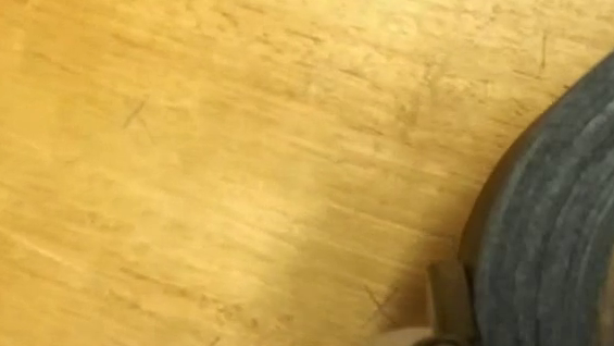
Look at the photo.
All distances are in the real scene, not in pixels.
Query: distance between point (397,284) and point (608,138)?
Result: Estimated: 14.9 cm.
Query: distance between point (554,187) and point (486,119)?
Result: Estimated: 13.6 cm.
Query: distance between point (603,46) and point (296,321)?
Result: Estimated: 14.2 cm.
